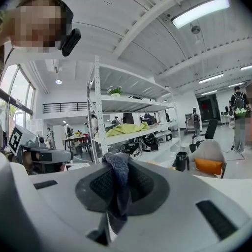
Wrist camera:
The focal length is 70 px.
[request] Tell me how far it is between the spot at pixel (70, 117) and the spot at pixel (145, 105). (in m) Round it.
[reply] 6.5 meters
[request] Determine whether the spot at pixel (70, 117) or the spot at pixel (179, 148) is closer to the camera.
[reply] the spot at pixel (179, 148)
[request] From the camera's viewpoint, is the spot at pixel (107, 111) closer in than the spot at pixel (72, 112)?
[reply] yes
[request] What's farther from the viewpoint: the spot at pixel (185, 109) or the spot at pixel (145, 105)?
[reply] the spot at pixel (185, 109)
